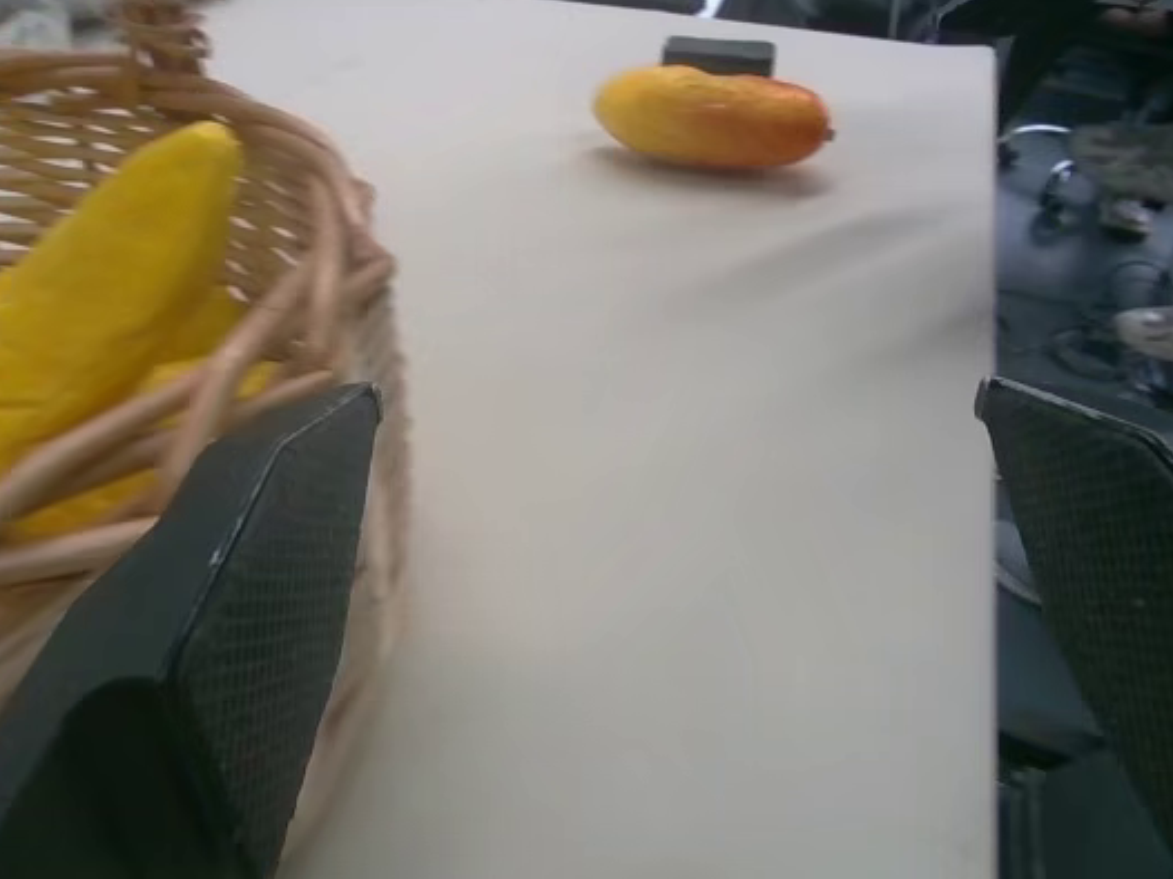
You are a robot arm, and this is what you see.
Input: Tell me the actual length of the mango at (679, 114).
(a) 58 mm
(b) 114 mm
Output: (b)
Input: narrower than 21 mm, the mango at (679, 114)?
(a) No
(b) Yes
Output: (a)
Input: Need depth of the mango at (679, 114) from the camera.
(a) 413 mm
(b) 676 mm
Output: (a)
